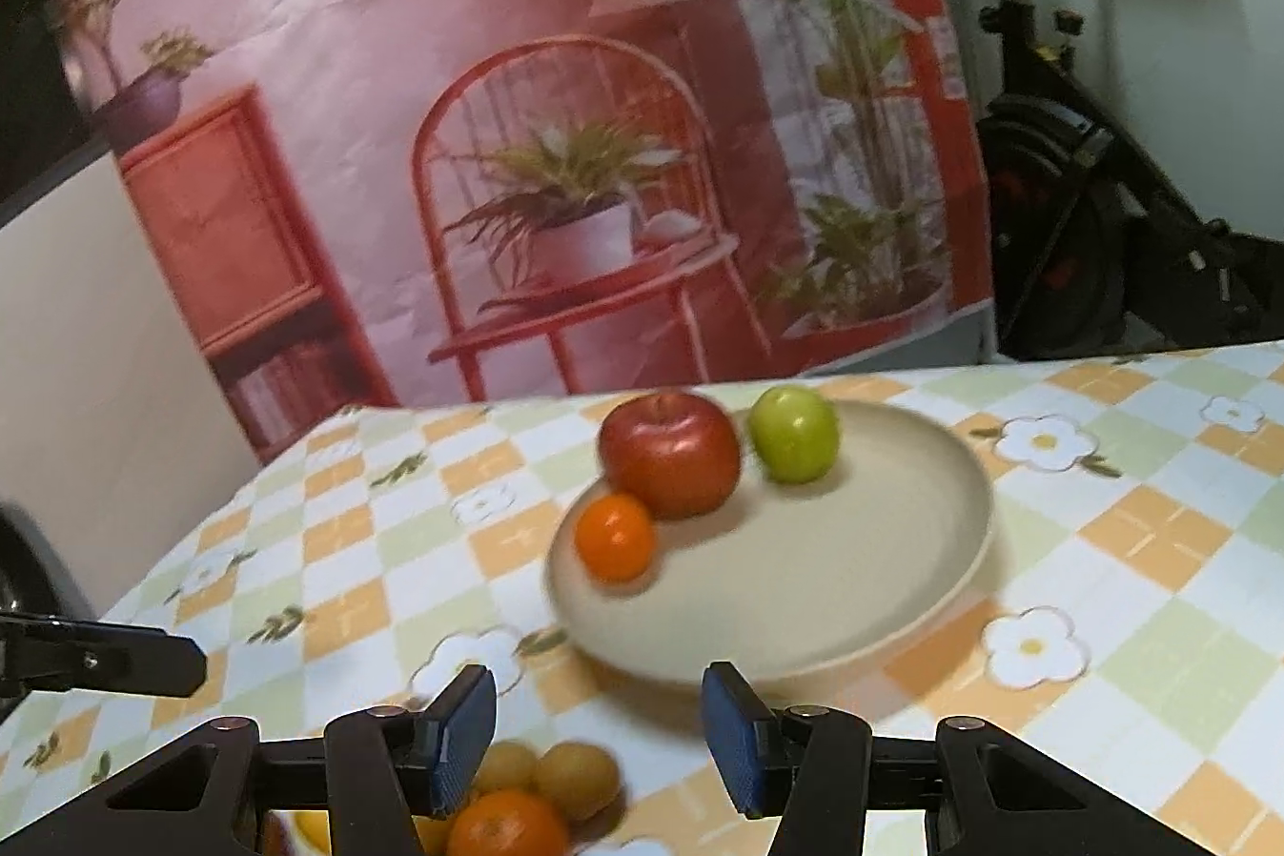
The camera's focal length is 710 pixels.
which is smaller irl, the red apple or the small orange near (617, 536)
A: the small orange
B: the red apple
A: the small orange
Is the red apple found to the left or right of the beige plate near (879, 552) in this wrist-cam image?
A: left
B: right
A: left
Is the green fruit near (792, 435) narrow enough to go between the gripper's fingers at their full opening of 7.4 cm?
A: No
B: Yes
B: Yes
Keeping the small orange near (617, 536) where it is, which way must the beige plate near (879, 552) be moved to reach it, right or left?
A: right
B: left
B: left
